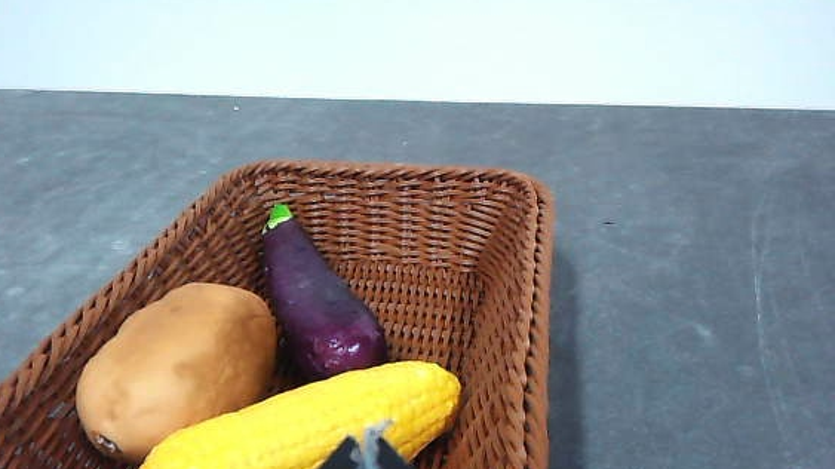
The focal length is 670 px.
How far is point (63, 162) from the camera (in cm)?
59.7
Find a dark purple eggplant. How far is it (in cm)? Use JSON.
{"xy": [315, 312], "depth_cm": 29.3}
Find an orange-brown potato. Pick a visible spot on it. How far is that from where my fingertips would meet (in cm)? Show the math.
Where the fingertips would meet: pixel (371, 450), depth ≈ 13.4 cm
Orange-brown potato: pixel (174, 365), depth ≈ 24.3 cm
Forward = object depth − fingertip depth = 24.3 − 13.4 = 10.9 cm
Right of the fingertips ≈ -7.2 cm
Down from the fingertips ≈ -1.0 cm
Straight-line distance = √(forward² + right² + down²) = √(10.9² + (-7.2)² + (-1.0)²) = 13.1 cm
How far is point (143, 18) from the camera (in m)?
0.723
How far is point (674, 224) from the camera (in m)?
0.463
